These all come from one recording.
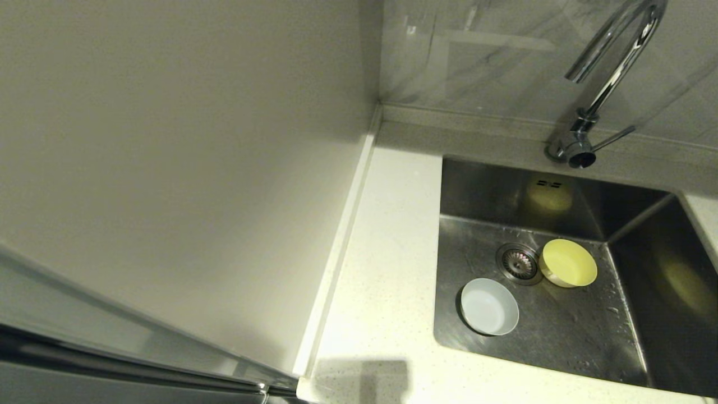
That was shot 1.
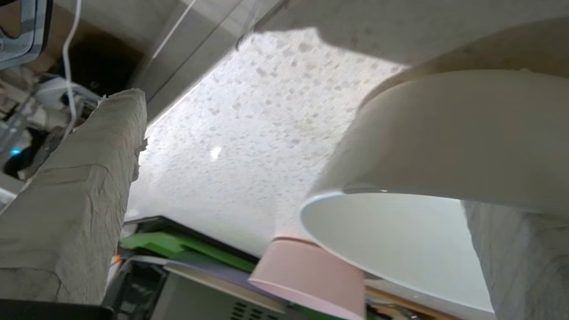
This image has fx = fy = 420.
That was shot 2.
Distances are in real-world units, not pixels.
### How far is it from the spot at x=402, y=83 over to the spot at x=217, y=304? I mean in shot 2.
The distance is about 85.9 cm.

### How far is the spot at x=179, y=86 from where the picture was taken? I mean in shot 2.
Approximately 21.3 cm.

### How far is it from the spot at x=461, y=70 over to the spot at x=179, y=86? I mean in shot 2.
13.7 cm

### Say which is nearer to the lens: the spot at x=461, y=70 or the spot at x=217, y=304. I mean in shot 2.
The spot at x=461, y=70.

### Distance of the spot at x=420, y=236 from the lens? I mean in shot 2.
Somewhere near 20.0 cm.

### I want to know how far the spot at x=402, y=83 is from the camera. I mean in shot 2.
14.4 cm or so.

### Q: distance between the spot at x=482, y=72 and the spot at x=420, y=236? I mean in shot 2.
~9.8 cm

